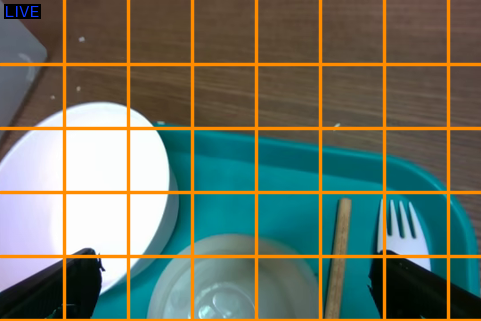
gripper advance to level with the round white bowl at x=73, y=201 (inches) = 4.1
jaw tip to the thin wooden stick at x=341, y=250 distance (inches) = 4.0
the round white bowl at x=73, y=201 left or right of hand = left
